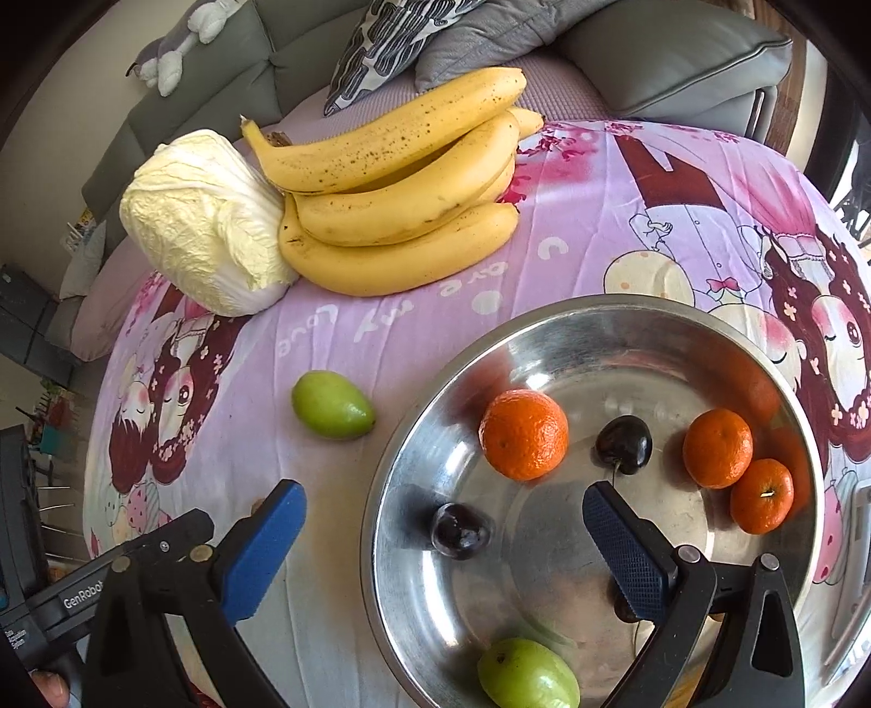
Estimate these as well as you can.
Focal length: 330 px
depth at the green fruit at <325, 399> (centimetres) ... 17.6
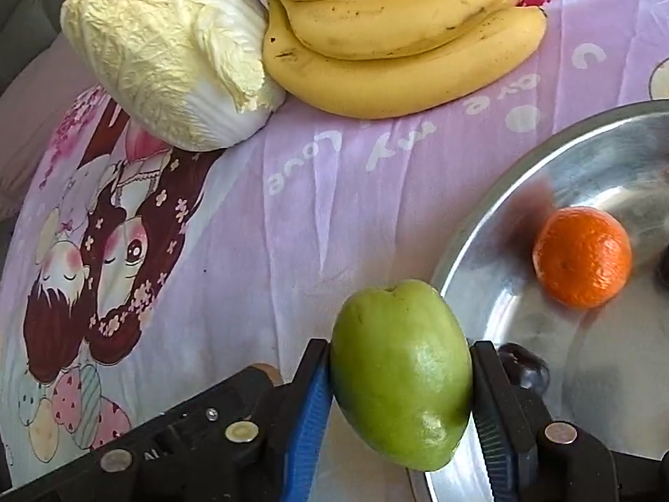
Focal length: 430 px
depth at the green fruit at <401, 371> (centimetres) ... 9.8
